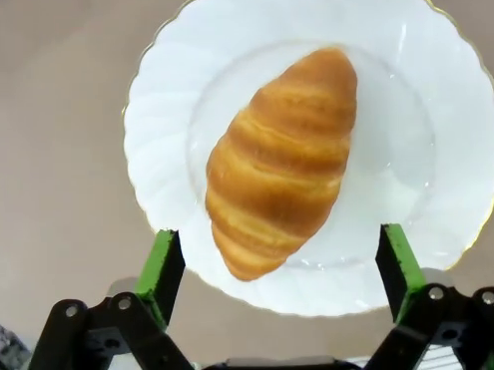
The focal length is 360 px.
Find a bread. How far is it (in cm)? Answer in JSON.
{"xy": [281, 162], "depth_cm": 16.2}
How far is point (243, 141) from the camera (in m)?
0.171
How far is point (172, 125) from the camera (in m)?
0.203
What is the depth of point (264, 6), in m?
0.166
